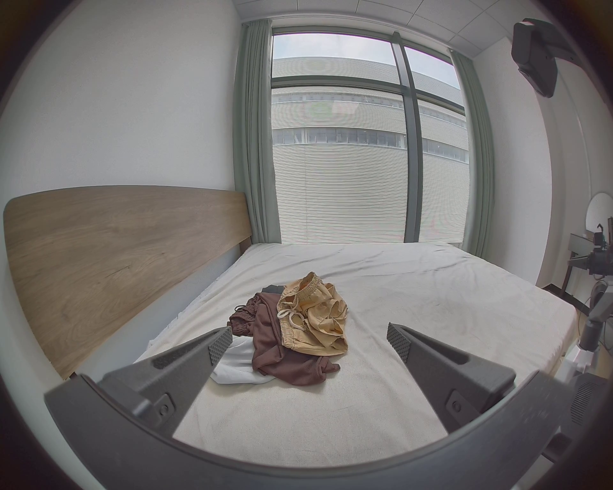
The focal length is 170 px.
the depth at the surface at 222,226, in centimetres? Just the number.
97.5
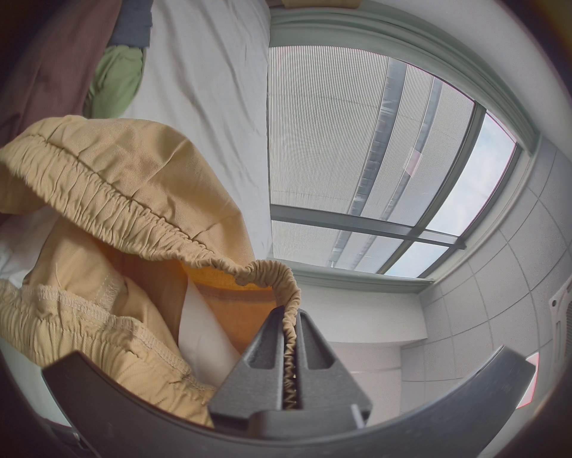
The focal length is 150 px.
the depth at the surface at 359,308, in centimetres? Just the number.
197.3
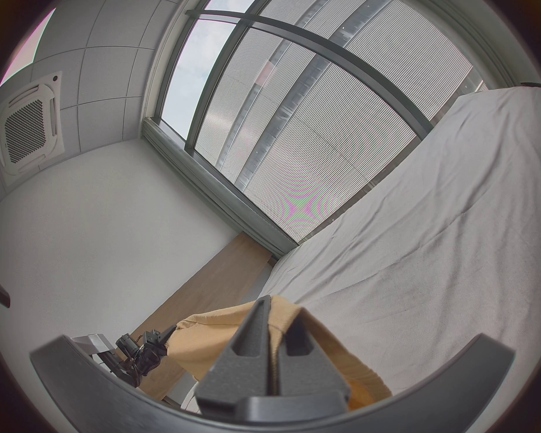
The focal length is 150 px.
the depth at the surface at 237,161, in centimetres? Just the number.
141.2
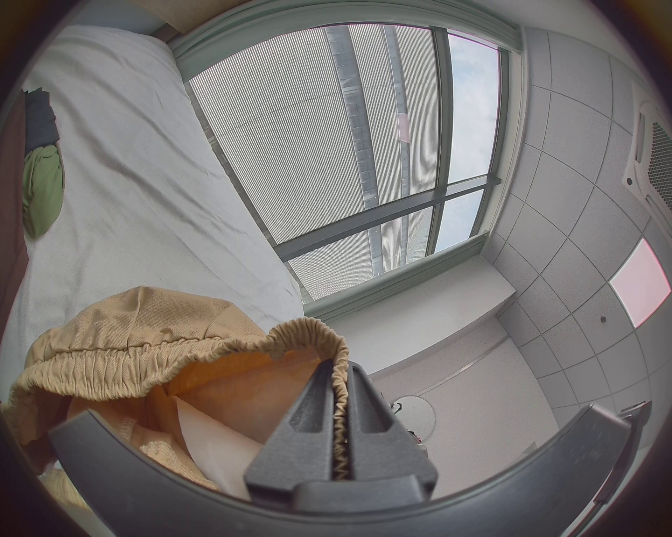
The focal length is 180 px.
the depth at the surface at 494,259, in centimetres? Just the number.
212.0
